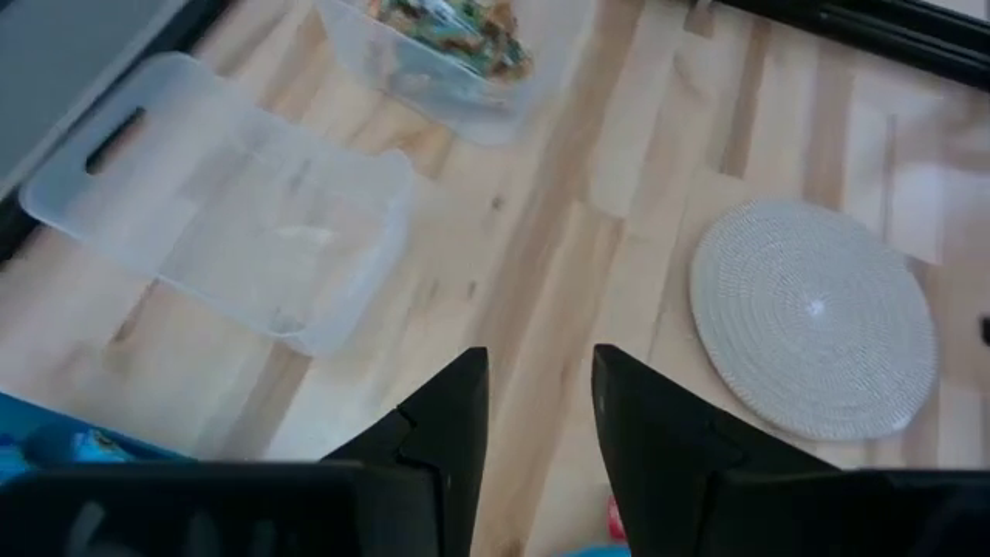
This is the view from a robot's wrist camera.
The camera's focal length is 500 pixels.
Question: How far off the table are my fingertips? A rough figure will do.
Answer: 241 mm

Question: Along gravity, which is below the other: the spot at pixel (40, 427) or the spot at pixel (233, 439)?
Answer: the spot at pixel (233, 439)

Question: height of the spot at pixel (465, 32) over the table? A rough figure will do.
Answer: 33 mm

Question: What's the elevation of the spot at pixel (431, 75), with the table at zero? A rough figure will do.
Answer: 31 mm

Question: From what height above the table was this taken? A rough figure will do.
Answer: 348 mm

